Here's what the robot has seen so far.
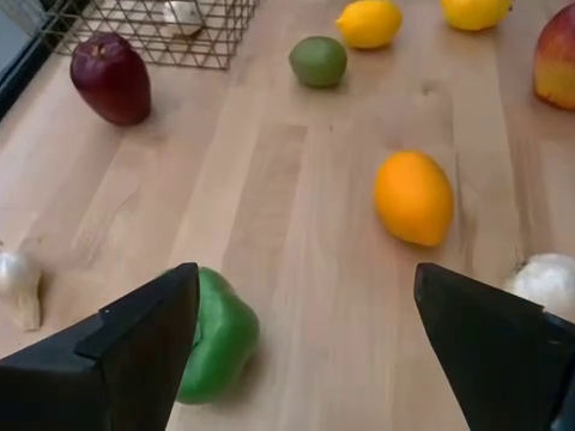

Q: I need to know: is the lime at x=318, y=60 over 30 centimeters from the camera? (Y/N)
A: Y.
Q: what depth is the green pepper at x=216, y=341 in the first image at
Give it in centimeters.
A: 21.2 centimeters.
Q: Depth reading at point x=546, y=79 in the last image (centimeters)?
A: 35.7 centimeters.
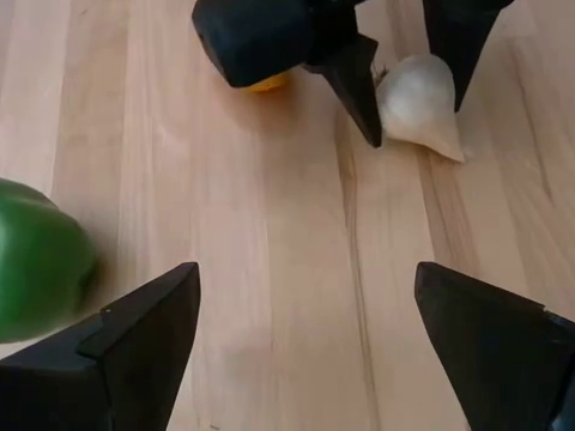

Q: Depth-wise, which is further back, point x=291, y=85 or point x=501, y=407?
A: Point x=291, y=85.
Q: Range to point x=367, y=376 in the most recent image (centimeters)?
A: 20.5 centimeters.
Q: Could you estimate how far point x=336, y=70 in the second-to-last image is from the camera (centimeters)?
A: 39.6 centimeters.
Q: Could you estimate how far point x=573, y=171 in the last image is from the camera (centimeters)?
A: 23.1 centimeters.
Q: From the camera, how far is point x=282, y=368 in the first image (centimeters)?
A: 27.3 centimeters.
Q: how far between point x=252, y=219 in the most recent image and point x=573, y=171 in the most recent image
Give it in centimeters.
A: 19.0 centimeters.
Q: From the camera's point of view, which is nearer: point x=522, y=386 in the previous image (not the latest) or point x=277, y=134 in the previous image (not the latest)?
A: Point x=522, y=386 in the previous image (not the latest).
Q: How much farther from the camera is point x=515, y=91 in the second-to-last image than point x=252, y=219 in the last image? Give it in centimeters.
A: 16.1 centimeters.
